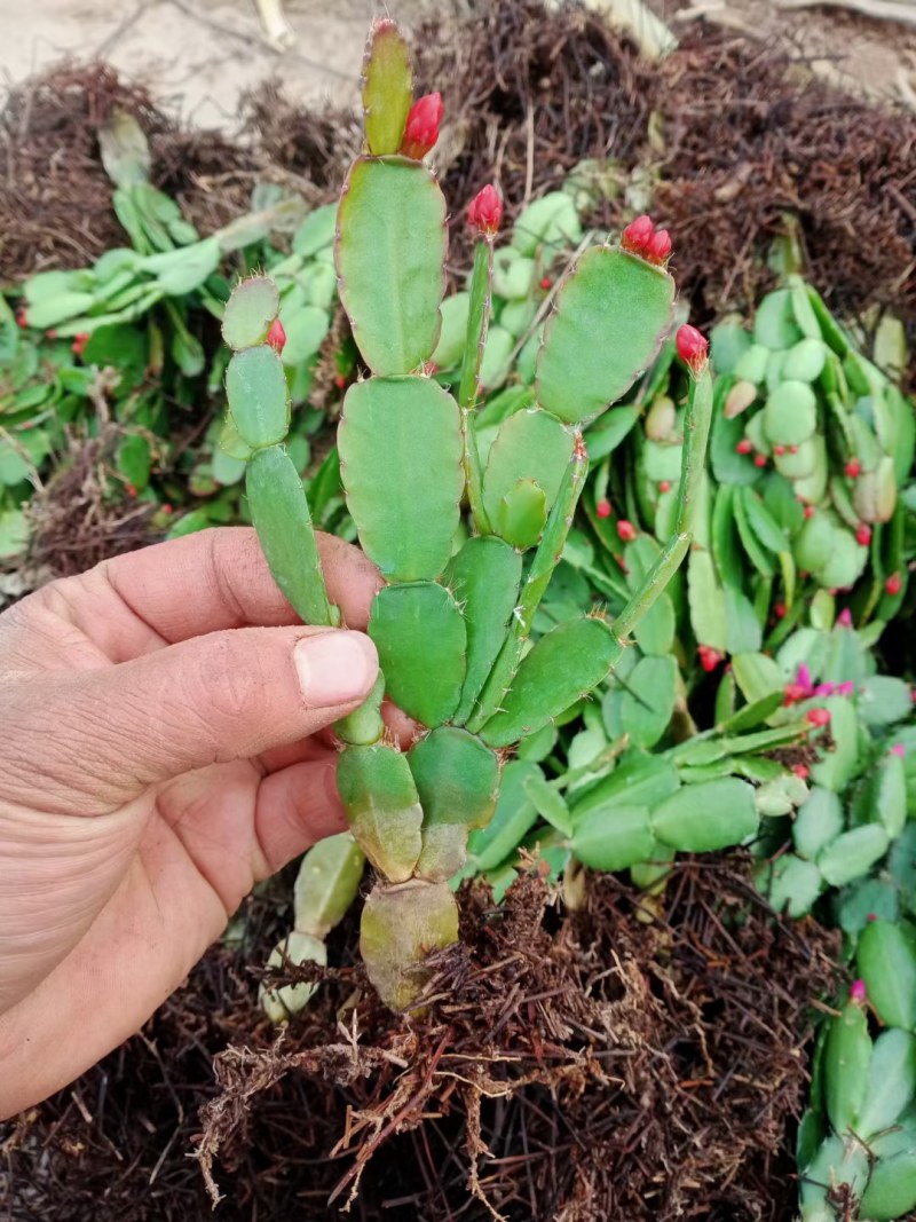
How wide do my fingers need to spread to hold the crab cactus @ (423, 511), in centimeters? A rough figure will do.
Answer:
8 cm.
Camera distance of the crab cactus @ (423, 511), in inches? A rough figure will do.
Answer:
10 in.
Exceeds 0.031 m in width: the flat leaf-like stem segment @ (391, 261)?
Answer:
No.
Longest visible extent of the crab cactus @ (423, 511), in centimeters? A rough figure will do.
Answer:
18 cm.
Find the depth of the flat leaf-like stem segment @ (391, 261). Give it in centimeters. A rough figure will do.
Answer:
25 cm.
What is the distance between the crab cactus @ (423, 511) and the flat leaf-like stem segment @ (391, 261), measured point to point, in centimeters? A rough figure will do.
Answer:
4 cm.
